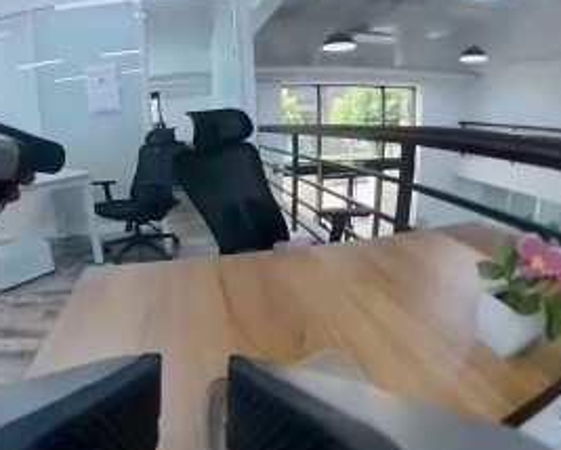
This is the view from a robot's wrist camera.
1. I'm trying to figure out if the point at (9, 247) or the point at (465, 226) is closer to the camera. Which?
The point at (465, 226) sits closer.
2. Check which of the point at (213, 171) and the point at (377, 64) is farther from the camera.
The farther one is the point at (377, 64).
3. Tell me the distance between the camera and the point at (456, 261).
Looks like 0.62 m.
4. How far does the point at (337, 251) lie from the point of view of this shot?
The camera is 0.67 m from the point at (337, 251).
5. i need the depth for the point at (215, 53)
About 3.17 m.
